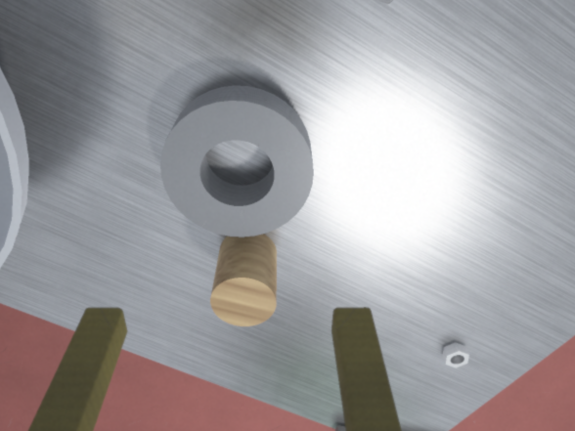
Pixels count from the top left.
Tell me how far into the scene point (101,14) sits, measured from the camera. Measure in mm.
About 183 mm.
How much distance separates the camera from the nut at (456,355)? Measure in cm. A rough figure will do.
It's 29 cm away.
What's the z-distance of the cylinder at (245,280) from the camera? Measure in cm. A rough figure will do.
Close to 21 cm.
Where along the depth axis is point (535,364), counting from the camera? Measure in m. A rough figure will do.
0.30 m.
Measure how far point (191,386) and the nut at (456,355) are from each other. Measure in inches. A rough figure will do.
It's about 7 in.
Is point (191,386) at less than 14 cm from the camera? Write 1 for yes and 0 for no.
0
